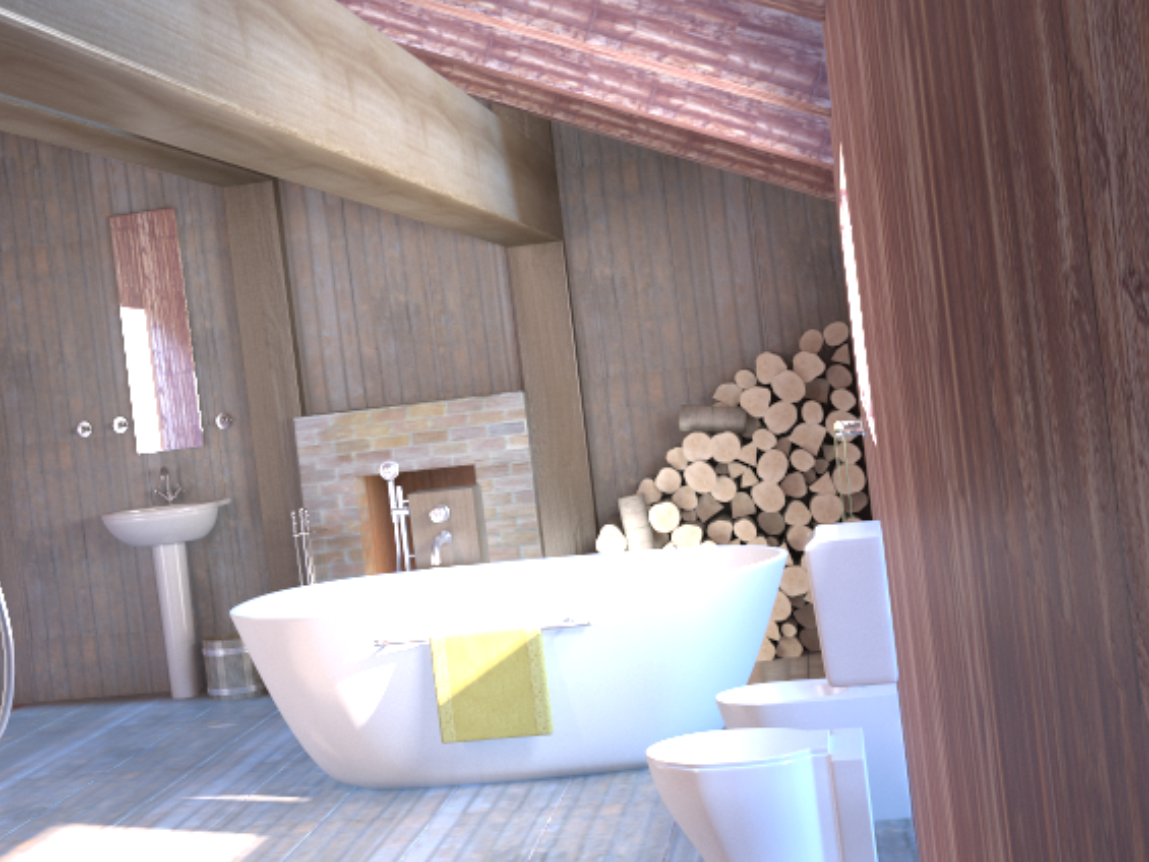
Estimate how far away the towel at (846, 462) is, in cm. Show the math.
Endpoints: (848, 418), (848, 519)
Real span ≈ 32.3 cm
Span in pixels = 519 - 418 = 101 px
Focal length ≈ 1800 px
Depth = focal length × real span / span in pixels = 1800 × 32.3 / 101 = 575.6 cm
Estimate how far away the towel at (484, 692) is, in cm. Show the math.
Endpoints: (436, 690), (546, 679)
Real span ≈ 36.5 cm
Span in pixels = √((546 - 436)² + (690 - 679)²) = 111 px
Depth = focal length × real span / span in pixels = 1800 × 36.5 / 111 = 591.9 cm
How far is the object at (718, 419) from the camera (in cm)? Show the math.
Endpoints: (677, 420), (750, 421)
Real span ≈ 32.6 cm
Span in pixels = √((750 - 677)² + (421 - 420)²) = 73 px
Depth = focal length × real span / span in pixels = 1800 × 32.6 / 73 = 803.8 cm
